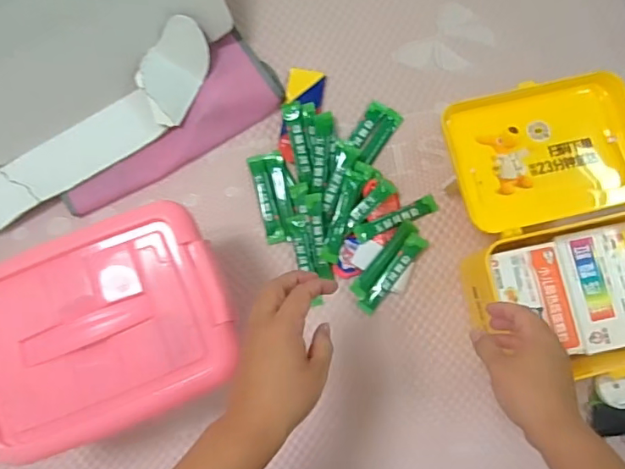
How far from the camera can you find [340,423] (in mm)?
655

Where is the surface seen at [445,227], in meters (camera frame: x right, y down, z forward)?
(0.176, -0.010, 0.686)

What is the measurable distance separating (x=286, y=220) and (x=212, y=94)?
0.19 m

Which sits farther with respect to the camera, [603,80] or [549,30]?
[549,30]

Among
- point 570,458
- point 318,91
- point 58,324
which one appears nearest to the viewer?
point 570,458

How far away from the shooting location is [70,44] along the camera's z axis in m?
0.66

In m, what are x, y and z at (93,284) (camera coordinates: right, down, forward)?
(-0.212, 0.049, 0.503)

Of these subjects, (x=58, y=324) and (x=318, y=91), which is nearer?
(x=58, y=324)

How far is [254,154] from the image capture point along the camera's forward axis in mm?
696

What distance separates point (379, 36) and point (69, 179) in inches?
18.36

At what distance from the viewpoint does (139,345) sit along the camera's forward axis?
19.71 inches

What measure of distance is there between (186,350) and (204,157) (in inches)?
11.52

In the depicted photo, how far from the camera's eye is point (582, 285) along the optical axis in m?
0.60

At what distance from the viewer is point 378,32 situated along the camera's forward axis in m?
0.73

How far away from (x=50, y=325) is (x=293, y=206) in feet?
1.04

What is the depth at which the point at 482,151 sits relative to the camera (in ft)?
1.99

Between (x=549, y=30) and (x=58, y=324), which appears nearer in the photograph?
(x=58, y=324)

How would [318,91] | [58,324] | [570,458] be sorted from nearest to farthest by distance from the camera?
[570,458]
[58,324]
[318,91]

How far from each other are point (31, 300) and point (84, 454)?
25.5cm

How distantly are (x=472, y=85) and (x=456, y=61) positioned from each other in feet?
0.14

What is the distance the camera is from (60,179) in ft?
2.26

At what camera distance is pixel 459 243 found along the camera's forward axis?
68.3cm

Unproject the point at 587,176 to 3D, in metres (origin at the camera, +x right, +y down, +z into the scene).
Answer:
(0.317, -0.067, 0.598)
